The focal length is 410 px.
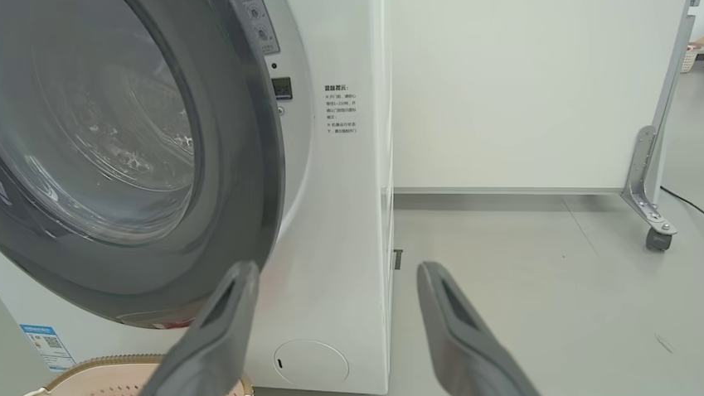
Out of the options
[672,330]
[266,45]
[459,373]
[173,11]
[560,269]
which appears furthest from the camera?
[560,269]

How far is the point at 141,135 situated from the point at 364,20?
0.278 m

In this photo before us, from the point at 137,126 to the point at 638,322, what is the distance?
82.2cm

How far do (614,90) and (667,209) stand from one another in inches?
14.13

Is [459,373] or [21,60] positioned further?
[21,60]

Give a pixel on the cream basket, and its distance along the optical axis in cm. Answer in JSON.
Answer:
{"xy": [105, 364], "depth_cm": 47.6}

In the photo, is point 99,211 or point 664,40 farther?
point 664,40

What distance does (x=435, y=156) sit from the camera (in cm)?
104.5

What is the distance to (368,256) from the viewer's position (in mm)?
446

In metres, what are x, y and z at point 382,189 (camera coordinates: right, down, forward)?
(0.032, -0.008, 0.452)

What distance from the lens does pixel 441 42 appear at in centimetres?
95.1

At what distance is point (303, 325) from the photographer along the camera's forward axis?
49.9cm

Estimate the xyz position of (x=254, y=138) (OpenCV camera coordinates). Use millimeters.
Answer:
(-76, -45, 323)

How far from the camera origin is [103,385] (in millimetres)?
479

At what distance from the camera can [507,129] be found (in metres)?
1.001

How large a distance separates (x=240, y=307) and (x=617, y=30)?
1.053m

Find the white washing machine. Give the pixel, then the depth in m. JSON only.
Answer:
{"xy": [329, 188], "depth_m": 0.417}

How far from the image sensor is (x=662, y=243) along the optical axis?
2.877 feet

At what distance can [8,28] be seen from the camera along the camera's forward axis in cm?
41.5
